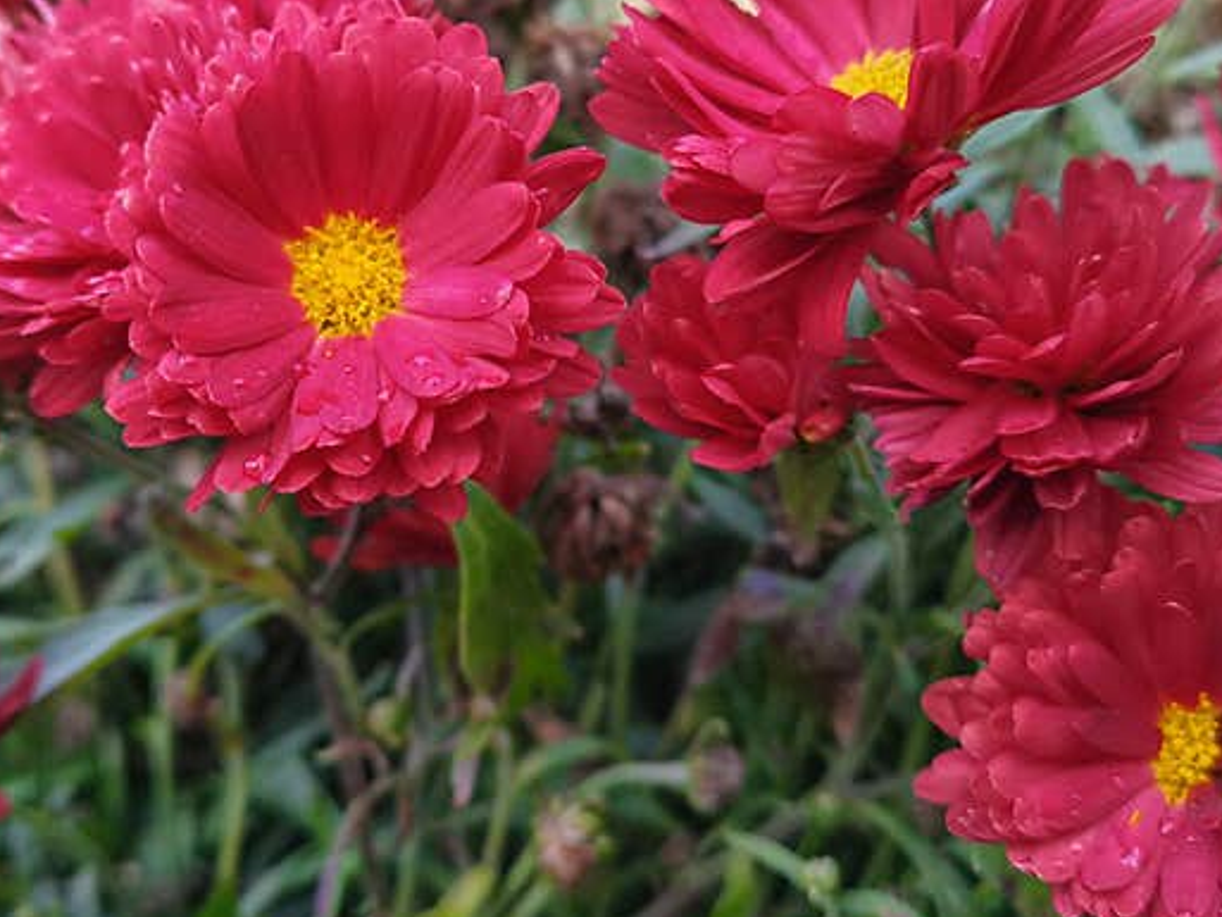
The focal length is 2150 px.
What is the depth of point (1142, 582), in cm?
21.9
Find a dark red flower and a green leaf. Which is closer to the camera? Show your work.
Dark red flower: at (1211, 741), depth ≈ 23.1 cm
Green leaf: at (503, 603), depth ≈ 26.5 cm
Compare the depths: 23.1 < 26.5
Closer to the camera: dark red flower
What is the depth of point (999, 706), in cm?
22.1
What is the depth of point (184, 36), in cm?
23.0
